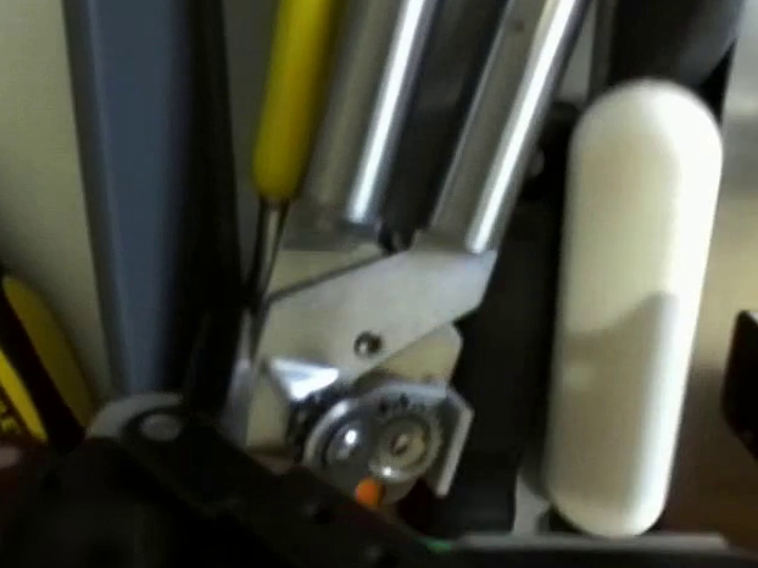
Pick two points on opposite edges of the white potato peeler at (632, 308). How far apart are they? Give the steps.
True size: about 2.7 cm
Opposite edges: (558, 300), (697, 315)
Apparent size = sqrt((697 - 558)^2 + (315 - 300)^2) = 140 px
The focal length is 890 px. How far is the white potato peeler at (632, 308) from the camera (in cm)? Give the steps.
Distance = focal length * true size / apparent size = 890 * 2.7 / 140 = 17.2 cm
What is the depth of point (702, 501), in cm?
22.1
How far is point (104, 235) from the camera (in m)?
0.17
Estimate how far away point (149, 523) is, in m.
0.11
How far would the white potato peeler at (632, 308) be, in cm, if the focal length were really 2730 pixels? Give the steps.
Distance = focal length * true size / apparent size = 2730 * 2.7 / 140 = 52.7 cm
